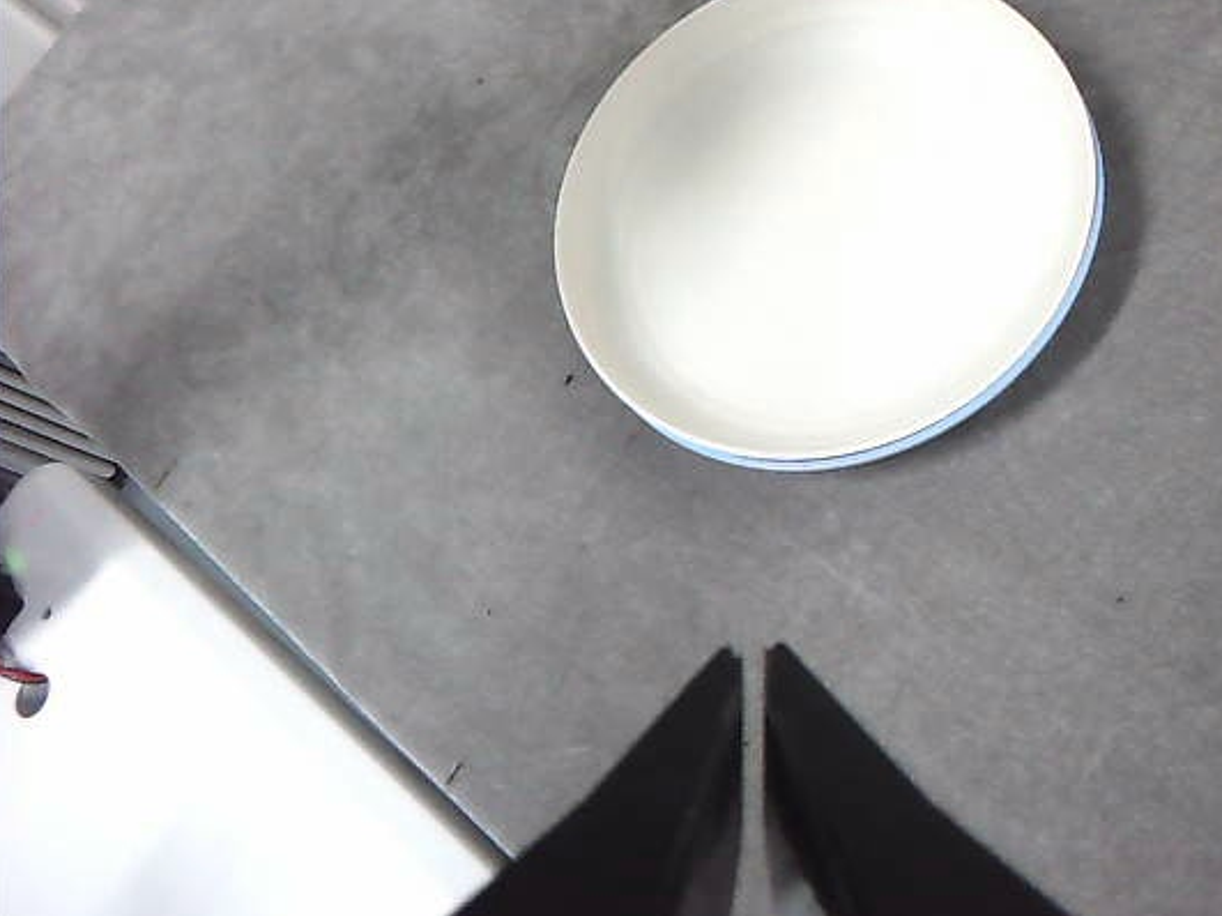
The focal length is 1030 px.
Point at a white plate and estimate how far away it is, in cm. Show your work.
Location: (834, 205)
Edge pixels: (632, 411), (1025, 19)
Size in pixels = √((1025 − 632)² + (411 − 19)²) = 555 px
Actual size ≈ 20.0 cm
Depth = focal length × actual size / size in pixels = 1030 × 20.0 / 555 = 37.1 cm
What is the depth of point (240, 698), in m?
0.42
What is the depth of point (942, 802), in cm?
32.3
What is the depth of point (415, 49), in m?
0.54
